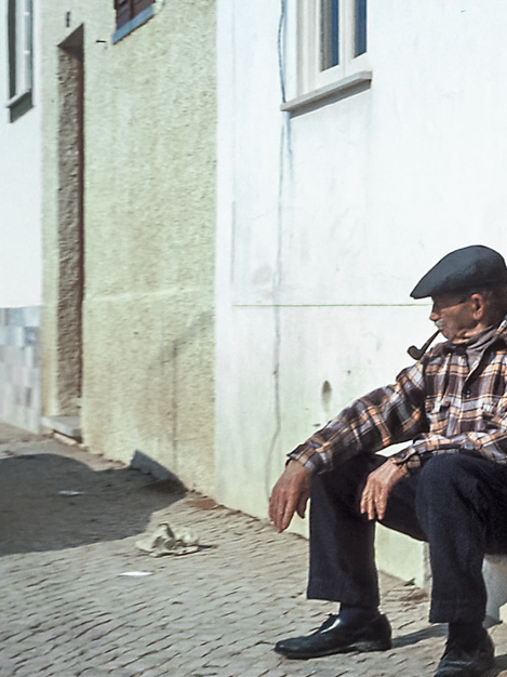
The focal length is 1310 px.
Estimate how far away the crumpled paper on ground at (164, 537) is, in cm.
641.0
